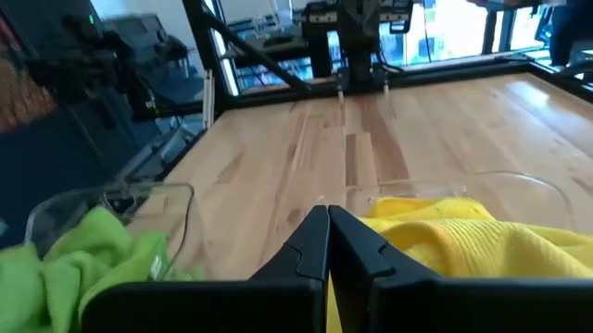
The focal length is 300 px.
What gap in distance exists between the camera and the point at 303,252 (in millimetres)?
70

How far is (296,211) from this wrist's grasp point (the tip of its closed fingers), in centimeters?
28.6

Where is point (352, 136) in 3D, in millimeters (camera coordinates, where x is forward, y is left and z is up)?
(546, -94, 57)

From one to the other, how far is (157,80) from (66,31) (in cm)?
22.1

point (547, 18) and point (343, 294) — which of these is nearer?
point (343, 294)

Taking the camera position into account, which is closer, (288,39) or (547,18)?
(288,39)

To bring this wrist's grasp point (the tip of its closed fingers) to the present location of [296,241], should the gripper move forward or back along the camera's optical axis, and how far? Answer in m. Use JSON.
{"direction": "back", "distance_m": 0.034}

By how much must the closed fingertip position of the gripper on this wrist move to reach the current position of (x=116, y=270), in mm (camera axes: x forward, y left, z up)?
(99, 139, -53)

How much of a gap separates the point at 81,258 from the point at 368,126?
18.78 inches

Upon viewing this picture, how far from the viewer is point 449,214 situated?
0.683 ft

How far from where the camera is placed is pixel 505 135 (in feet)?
1.50

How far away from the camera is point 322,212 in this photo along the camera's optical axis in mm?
98

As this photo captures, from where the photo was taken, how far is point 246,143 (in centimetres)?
60.1

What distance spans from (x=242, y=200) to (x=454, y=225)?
344mm

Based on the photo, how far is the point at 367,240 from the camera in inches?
3.03

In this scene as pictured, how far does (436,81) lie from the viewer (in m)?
0.71

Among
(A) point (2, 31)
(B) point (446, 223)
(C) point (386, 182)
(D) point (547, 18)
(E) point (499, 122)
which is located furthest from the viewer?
(D) point (547, 18)

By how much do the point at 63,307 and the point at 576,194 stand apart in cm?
47.6

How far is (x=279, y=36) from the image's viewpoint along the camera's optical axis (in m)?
1.30

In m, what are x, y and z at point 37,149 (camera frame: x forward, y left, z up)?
(1.810, 1.601, 0.111)

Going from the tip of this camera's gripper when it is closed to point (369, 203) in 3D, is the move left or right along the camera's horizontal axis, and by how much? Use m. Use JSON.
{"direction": "right", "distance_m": 0.076}

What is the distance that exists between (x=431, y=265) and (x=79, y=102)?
2.616ft

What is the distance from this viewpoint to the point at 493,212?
1.078 ft

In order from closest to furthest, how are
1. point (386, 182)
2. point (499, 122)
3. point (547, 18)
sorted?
point (386, 182), point (499, 122), point (547, 18)

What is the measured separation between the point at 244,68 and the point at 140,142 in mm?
2249

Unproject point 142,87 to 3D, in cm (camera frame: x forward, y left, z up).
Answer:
(79.4, 42.1, 21.3)
